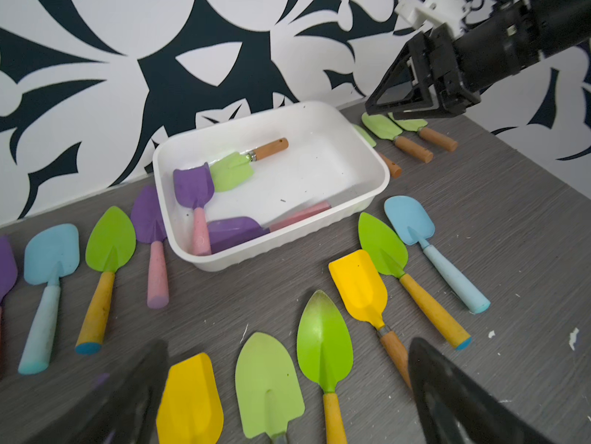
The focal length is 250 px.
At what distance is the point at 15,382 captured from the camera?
0.923ft

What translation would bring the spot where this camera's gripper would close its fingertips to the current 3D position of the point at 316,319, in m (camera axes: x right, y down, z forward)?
(0.032, 0.075, 0.242)

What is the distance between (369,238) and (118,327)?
38.7 centimetres

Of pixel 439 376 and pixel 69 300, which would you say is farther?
pixel 69 300

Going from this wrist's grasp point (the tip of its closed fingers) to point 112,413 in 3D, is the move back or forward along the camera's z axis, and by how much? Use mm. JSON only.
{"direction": "back", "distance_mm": 30}

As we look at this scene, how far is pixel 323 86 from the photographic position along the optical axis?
1.982ft

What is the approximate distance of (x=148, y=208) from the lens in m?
0.414

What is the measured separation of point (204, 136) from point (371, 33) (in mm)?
458

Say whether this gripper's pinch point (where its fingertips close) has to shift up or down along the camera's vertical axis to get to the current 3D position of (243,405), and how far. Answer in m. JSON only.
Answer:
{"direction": "down", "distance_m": 0.149}

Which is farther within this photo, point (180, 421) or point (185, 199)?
point (185, 199)

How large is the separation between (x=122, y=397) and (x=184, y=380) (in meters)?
0.255

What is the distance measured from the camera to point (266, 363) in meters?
0.312

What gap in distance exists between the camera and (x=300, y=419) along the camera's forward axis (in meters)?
0.290

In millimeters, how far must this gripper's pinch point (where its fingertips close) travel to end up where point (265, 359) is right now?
246

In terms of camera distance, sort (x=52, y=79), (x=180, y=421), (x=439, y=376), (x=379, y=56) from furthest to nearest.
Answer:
(x=379, y=56) > (x=52, y=79) > (x=180, y=421) > (x=439, y=376)

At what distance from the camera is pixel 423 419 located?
89 mm

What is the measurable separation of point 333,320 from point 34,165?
524mm

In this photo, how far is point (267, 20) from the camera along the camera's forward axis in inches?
17.06

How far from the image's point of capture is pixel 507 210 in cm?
48.4

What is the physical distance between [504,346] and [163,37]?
2.116ft

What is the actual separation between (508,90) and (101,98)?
2.804ft

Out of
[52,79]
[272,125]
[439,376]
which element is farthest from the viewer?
[272,125]

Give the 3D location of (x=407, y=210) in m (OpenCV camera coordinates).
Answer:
(0.199, -0.021, 0.455)

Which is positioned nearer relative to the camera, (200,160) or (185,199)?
(185,199)

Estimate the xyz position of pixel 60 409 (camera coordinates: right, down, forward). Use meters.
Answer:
(-0.267, 0.198, 0.273)

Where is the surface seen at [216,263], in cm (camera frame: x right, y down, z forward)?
(-10.3, 5.0, 31.7)

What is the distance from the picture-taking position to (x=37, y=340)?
0.283 meters
